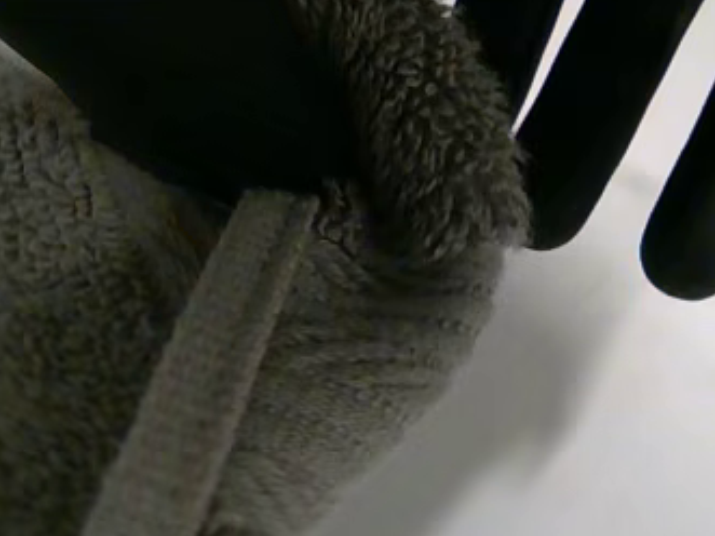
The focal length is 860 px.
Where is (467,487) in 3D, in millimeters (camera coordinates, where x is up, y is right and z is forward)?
(-38, 19, 147)

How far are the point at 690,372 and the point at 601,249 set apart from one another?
0.122ft

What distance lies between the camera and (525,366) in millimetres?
170

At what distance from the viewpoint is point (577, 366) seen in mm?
177

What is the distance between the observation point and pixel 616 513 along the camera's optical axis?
0.509ft

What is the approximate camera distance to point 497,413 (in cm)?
15.9

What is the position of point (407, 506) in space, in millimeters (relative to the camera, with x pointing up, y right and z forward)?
(-40, 8, 142)

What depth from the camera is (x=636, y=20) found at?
0.126 m

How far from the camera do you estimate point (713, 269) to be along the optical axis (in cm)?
11.8

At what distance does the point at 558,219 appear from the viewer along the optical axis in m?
0.129

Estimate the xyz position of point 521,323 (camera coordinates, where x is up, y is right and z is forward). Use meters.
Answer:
(-0.012, 0.035, 0.178)

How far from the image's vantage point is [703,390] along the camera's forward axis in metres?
0.191

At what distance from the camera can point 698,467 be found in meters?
0.173
